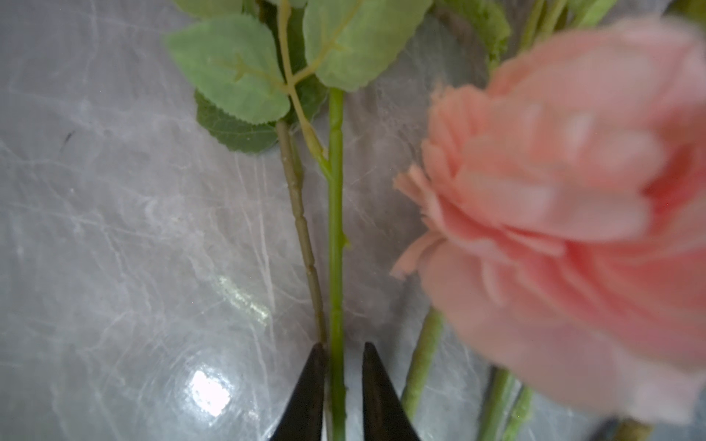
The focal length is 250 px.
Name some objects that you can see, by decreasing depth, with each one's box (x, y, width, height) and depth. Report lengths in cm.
1. green leafy flower stem: [276, 120, 51, 225], 10.6 cm
2. green leafy flower stem: [477, 368, 39, 73], 10.5 cm
3. green leafy flower stem: [502, 385, 31, 56], 10.1 cm

